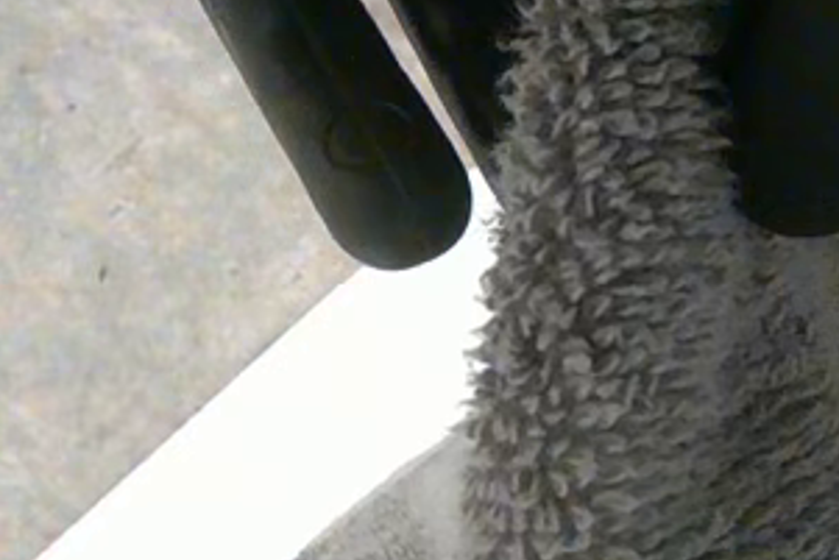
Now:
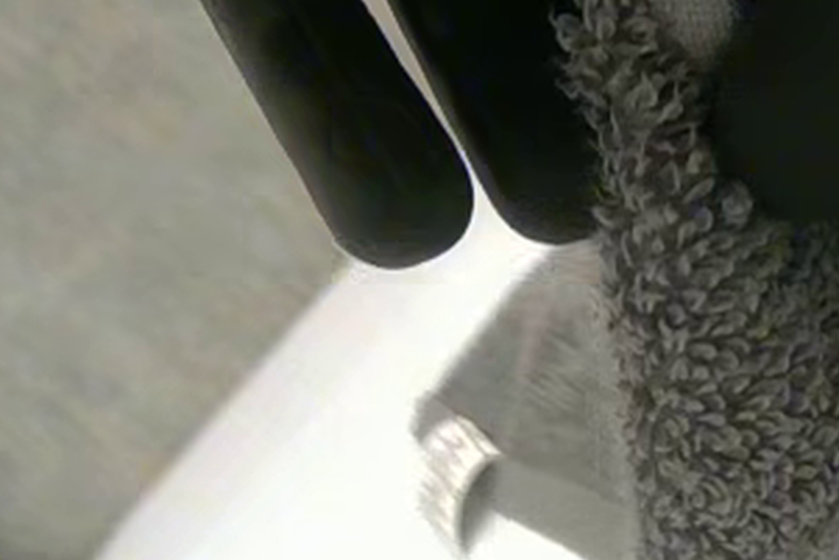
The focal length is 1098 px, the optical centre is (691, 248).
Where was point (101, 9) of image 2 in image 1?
out of view
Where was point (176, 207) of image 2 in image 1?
out of view
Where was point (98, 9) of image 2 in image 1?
out of view
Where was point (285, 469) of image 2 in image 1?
out of view
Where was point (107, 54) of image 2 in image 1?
out of view
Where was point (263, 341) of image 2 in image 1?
out of view
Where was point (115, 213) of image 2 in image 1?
out of view
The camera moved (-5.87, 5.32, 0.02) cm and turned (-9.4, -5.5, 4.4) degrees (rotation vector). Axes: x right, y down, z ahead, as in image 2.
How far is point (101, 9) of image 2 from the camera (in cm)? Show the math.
Match in image 1: out of view, so can't triangulate
Depth by eye: about 60.9 cm
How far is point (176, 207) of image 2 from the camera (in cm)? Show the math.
Match in image 1: out of view, so can't triangulate
Depth by eye: about 64.7 cm
